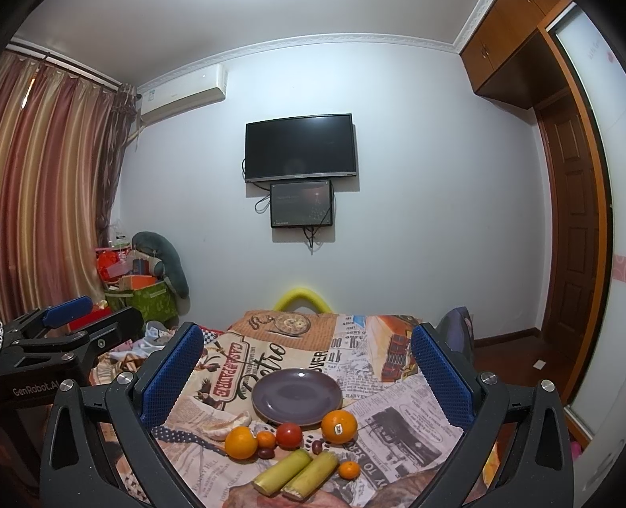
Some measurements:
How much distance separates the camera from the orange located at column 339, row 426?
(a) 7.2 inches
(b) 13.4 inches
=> b
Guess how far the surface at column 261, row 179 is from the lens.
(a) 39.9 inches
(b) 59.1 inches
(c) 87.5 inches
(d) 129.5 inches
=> b
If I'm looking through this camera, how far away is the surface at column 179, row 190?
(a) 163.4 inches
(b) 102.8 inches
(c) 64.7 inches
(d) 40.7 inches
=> c
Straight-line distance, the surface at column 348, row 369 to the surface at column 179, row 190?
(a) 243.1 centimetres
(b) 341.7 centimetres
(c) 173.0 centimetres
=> c
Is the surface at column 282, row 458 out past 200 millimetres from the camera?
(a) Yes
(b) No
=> a
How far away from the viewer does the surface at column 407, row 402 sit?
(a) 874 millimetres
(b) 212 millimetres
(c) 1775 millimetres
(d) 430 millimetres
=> d
